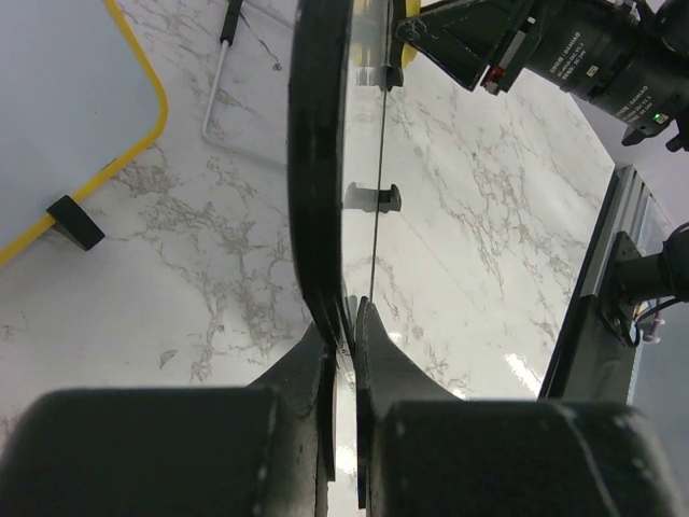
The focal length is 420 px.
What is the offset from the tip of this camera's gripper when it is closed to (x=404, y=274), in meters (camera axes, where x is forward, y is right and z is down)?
(0.242, 0.051, -0.006)

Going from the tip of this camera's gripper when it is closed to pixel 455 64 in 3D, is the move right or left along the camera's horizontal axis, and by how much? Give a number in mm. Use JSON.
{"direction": "right", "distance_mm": 82}

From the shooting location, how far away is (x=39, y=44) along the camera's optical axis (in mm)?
207

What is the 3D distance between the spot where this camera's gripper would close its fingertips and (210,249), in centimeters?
17.5

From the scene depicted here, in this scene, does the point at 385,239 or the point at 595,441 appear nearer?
the point at 595,441

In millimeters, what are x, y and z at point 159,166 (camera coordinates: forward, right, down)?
(289, -132, -65)

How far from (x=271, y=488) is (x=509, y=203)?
538 millimetres

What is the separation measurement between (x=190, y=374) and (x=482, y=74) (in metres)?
0.316

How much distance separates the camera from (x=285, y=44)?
0.384 m

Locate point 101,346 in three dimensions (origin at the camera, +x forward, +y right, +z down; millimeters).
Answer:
(242, -144, 50)

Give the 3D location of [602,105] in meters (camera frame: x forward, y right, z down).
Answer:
(0.298, 0.180, -0.111)

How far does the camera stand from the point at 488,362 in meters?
0.425

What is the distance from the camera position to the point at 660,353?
0.647 meters

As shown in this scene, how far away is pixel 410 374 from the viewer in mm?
84

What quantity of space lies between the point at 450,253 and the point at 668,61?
229 millimetres

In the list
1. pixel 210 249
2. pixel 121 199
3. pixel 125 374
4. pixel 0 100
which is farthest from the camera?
pixel 210 249

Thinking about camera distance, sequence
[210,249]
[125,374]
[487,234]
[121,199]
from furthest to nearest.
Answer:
[487,234], [210,249], [121,199], [125,374]

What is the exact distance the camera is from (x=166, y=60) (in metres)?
0.313

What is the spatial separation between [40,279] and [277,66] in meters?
0.254

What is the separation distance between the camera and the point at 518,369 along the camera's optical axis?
0.448m

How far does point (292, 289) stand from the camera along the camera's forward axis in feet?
1.055

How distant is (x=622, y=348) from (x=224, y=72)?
23.73 inches

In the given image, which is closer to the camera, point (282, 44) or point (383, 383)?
point (383, 383)

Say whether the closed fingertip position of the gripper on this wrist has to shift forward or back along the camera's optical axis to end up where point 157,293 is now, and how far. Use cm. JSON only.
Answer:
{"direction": "forward", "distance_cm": 11.7}

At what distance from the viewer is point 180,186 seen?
0.293 metres

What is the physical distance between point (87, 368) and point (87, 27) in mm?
186
